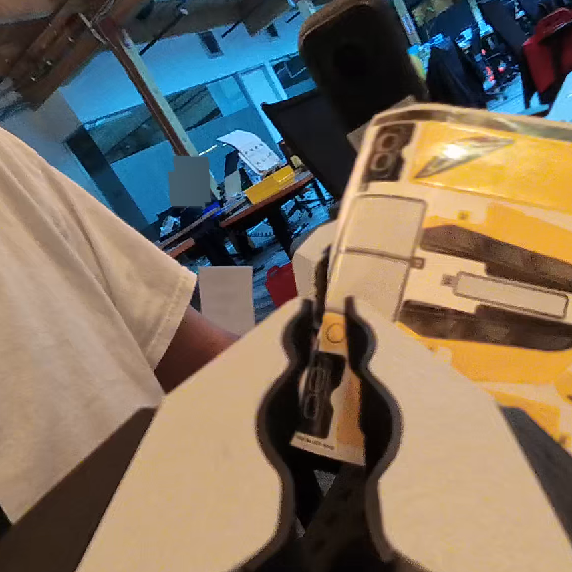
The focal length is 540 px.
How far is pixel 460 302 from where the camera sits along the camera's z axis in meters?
0.15

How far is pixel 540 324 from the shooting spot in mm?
138

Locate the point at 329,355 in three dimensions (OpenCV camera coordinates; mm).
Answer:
(13, 21, 150)

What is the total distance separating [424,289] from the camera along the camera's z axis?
0.15 metres

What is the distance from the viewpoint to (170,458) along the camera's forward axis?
0.274 ft

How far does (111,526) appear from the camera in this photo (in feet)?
0.24

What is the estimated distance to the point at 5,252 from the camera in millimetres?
338

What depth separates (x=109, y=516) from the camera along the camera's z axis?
7.4cm

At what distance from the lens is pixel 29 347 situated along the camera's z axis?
322 millimetres

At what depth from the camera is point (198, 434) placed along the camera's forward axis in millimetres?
89
